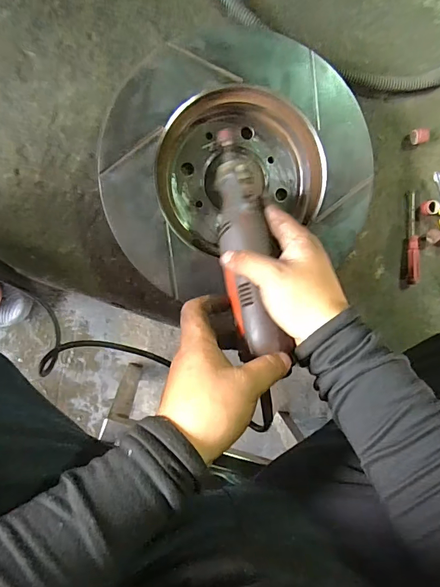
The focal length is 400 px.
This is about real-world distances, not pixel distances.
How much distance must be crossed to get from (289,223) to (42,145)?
0.25 metres

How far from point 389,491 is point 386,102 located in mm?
379

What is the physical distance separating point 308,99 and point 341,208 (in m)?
0.10

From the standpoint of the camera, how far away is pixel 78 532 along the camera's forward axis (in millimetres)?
204

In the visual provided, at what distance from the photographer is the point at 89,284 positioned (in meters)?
0.41

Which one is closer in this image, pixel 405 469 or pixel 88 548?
pixel 88 548

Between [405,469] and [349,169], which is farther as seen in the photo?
[349,169]

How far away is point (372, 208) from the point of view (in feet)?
1.47

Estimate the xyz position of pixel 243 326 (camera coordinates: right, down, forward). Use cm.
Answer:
(1.8, 2.6, 31.7)

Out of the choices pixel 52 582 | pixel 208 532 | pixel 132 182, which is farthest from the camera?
pixel 132 182

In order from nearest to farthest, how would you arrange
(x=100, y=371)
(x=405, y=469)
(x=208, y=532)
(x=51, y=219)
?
(x=405, y=469)
(x=208, y=532)
(x=51, y=219)
(x=100, y=371)

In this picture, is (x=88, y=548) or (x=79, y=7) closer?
(x=88, y=548)

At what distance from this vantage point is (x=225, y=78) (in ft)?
1.17

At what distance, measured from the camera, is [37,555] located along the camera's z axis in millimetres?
195

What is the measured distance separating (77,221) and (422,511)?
1.220 ft

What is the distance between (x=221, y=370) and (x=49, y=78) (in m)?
0.32

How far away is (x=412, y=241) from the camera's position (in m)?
0.45

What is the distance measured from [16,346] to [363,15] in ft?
2.10

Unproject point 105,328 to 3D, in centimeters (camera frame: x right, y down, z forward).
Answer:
(-18.6, 5.7, 64.7)

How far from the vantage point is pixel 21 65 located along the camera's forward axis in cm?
37.5

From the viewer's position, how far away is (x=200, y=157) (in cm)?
40.6

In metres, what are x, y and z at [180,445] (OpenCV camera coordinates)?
(-0.023, 0.088, 0.232)

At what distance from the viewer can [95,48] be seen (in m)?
0.38
